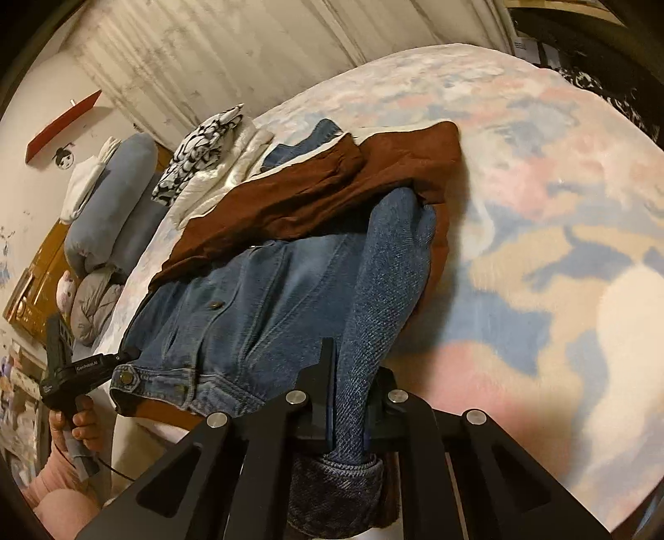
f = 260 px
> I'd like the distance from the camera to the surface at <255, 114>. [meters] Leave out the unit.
1.572
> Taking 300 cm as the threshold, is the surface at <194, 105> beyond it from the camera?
No.
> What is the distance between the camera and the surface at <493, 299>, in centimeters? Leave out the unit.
21.3
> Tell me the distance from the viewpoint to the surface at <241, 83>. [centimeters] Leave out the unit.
133.5
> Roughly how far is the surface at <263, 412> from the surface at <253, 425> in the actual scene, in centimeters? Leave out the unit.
0.6
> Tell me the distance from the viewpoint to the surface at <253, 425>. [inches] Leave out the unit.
2.7
